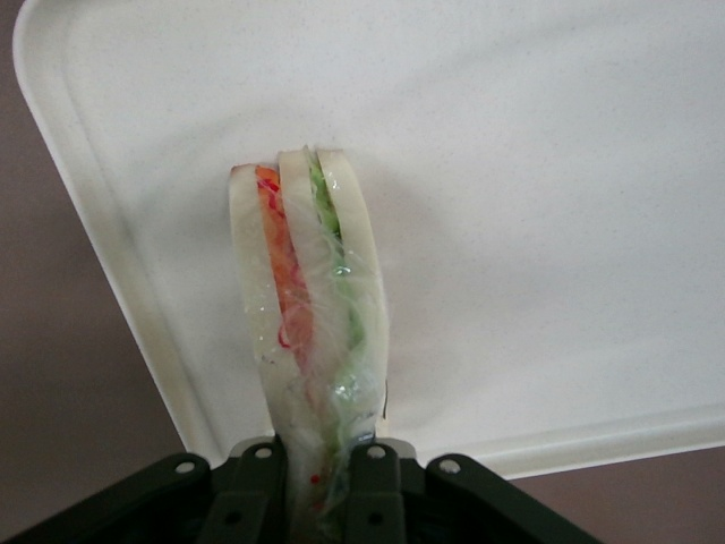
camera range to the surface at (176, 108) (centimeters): 18.0
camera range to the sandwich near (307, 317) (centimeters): 12.6
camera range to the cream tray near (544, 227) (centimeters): 20.0
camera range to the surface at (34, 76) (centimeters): 17.2
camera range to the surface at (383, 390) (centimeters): 12.7
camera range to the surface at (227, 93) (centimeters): 17.8
